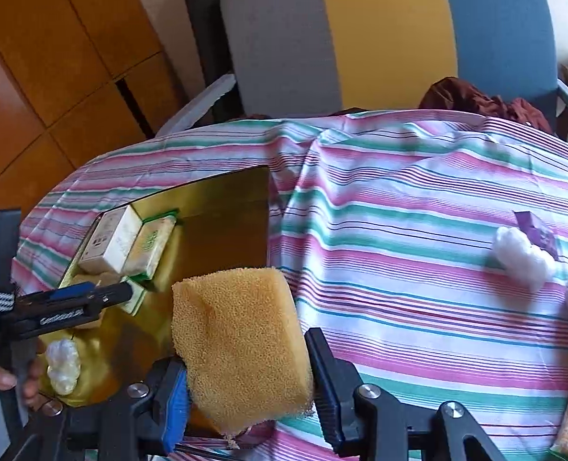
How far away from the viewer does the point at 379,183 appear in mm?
339

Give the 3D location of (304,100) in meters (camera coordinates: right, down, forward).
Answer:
(0.076, -0.444, 0.933)

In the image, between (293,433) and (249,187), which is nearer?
(293,433)

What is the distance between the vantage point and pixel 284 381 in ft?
0.271

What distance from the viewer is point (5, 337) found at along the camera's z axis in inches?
5.08

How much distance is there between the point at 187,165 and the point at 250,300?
0.458m

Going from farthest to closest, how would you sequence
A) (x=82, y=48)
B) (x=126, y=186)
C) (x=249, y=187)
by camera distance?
(x=82, y=48) → (x=126, y=186) → (x=249, y=187)

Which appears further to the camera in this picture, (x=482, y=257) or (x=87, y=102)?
(x=87, y=102)

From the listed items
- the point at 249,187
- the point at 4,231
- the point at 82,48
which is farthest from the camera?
the point at 82,48

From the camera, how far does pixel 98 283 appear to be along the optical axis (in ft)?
0.968

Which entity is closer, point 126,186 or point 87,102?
point 126,186

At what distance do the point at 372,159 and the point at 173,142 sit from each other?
40.3 cm

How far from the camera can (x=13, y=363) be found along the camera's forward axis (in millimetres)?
131

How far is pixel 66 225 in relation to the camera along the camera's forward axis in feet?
1.669

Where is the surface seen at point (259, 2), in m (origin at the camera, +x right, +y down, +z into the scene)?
(-0.055, -0.769, 0.765)

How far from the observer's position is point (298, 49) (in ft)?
2.709

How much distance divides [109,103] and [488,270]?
4.299 feet

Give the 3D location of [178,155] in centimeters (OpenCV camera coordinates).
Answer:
(-20.4, -15.1, 53.9)

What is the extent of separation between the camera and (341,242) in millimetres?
297

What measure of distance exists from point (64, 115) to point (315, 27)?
92.3 cm

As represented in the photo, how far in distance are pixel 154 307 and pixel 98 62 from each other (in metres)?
1.156

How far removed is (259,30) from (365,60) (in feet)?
1.200

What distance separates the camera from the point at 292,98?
94.4cm
